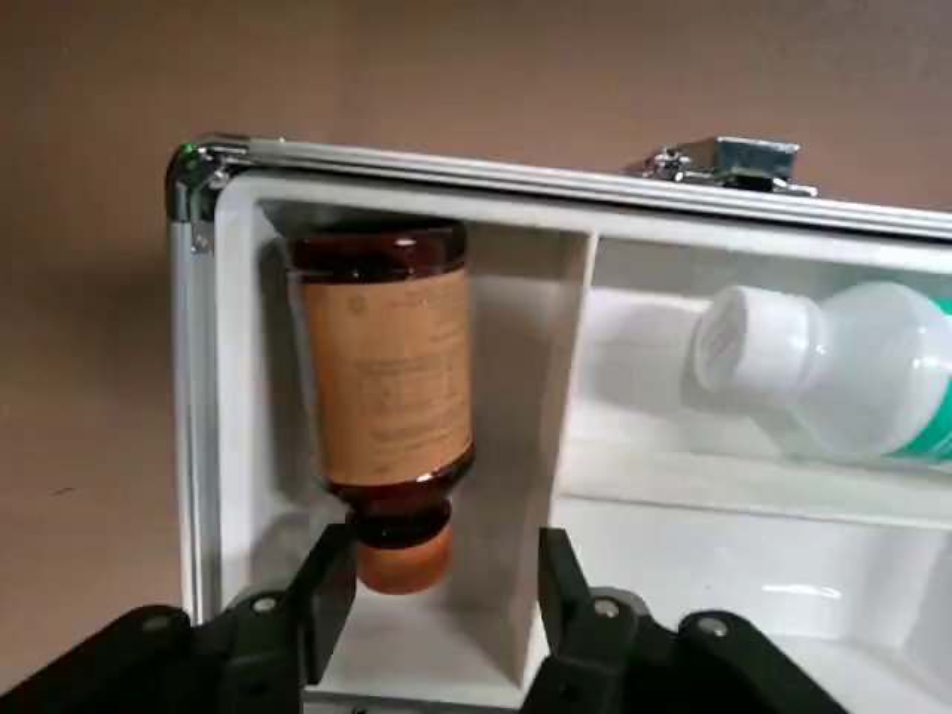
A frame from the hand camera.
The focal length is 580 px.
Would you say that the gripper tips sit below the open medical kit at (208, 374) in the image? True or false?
True.
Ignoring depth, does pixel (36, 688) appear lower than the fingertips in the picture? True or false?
True.
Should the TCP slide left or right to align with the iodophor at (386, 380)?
Left.
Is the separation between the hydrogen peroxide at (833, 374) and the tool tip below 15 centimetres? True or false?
True.
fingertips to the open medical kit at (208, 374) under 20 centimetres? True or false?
True.
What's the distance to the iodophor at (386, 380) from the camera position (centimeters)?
Around 12.5 centimetres.
